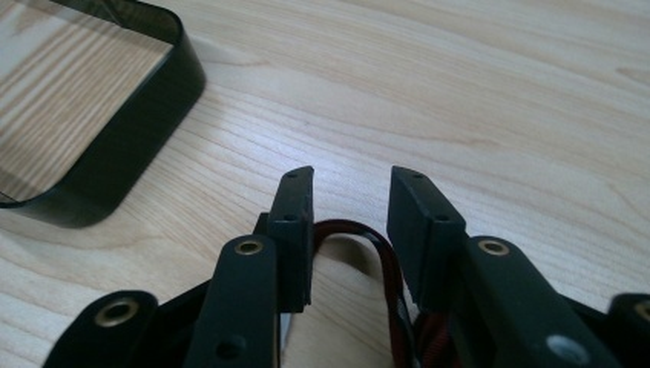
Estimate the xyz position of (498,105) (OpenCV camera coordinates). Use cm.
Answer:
(7.9, -3.5, 14.9)

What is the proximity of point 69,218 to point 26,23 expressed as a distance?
0.124 m

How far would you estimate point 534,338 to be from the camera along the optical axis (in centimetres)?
4.7

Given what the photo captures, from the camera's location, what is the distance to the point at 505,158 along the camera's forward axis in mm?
139

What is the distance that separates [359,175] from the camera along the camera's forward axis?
5.46 inches

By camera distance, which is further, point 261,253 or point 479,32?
point 479,32

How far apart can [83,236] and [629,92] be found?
243 mm

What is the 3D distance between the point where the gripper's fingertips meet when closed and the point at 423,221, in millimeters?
40

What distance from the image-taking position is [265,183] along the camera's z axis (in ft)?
0.458

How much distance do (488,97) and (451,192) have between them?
0.171 ft

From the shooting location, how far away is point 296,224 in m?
0.074

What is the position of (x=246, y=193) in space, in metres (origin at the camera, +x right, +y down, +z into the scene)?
(-0.032, 0.004, 0.138)

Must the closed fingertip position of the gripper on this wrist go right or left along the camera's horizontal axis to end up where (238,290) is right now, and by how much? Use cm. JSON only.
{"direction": "left", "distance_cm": 2.4}

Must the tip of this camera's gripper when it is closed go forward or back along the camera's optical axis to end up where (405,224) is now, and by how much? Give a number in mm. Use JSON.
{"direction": "back", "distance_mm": 25}

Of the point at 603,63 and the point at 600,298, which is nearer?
the point at 600,298

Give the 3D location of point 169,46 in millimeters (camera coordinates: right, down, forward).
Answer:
(-76, -67, 161)

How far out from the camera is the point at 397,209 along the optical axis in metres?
0.095

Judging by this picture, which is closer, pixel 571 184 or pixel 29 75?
pixel 571 184

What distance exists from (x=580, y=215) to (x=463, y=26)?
10.5cm

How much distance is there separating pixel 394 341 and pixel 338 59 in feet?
0.420

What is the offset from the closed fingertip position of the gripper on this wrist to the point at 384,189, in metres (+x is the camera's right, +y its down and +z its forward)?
(0.015, -0.004, 0.023)

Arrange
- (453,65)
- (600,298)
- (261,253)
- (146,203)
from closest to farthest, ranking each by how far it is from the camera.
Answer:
(261,253) → (600,298) → (146,203) → (453,65)

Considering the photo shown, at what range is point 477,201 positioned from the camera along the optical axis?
0.132 m

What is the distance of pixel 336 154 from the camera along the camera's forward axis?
14.3cm

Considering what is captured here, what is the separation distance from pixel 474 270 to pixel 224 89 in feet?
0.455

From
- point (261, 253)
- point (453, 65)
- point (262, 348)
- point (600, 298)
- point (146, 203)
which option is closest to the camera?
point (262, 348)

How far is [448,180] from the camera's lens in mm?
136
